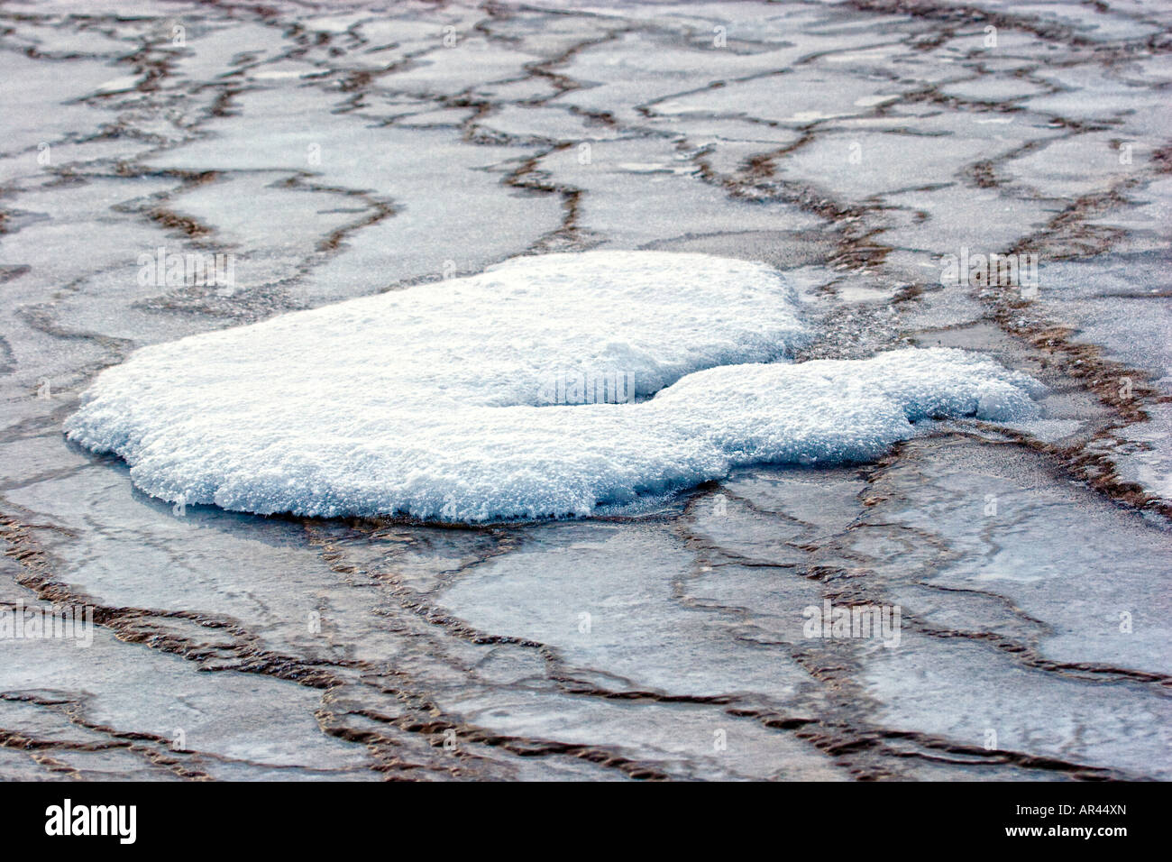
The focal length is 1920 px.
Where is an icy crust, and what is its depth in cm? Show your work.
Position in the image: (488, 414)
Endpoints: (66, 428), (1030, 379)
Size in pixels = √((1030 - 66)² + (428 - 379)²) = 965 px
Actual size ≈ 98.0 cm
Distance from the camera = focal length · actual size / size in pixels = 1920 · 98.0 / 965 = 195.0 cm
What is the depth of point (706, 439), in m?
1.87
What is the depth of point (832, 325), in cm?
217.0
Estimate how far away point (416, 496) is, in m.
1.78
